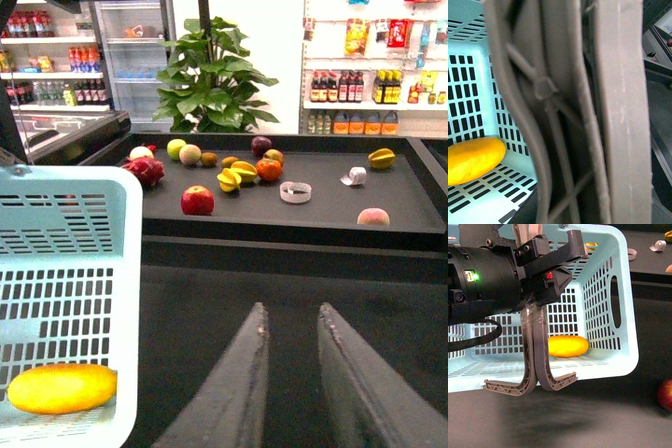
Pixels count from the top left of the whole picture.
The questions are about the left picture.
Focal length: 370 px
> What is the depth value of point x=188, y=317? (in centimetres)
approx. 71.2 centimetres
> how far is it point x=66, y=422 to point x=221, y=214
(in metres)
approx. 0.715 metres
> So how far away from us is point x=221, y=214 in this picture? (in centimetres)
approx. 107.1 centimetres
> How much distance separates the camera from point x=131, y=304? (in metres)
approx. 0.362 metres
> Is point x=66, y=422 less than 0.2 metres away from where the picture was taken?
no
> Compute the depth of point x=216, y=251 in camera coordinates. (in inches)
approx. 32.2 inches
